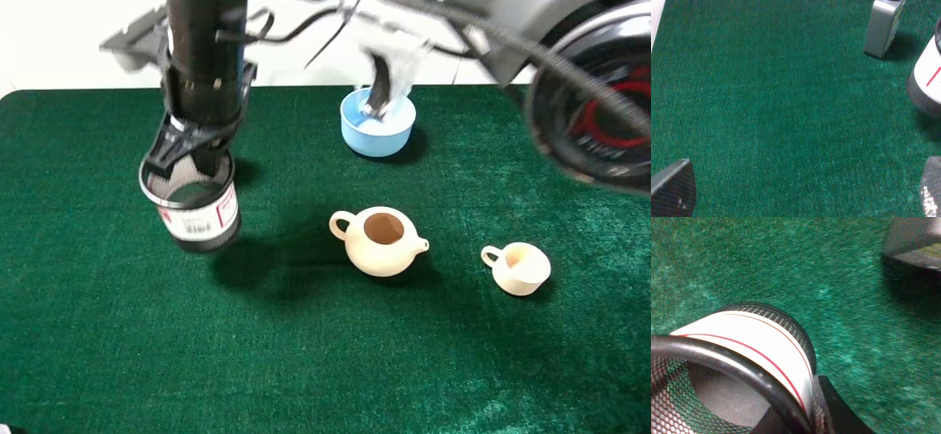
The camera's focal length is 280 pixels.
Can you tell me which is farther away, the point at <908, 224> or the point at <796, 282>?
point at <796, 282>
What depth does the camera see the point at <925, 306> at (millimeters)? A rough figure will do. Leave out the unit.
234
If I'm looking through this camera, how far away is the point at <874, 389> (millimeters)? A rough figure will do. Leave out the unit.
248
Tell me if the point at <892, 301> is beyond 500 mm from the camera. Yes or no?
no
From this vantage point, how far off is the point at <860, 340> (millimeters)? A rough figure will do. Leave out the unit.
241
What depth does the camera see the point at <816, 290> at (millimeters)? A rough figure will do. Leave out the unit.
236
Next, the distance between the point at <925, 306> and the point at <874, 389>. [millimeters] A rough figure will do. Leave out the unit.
84
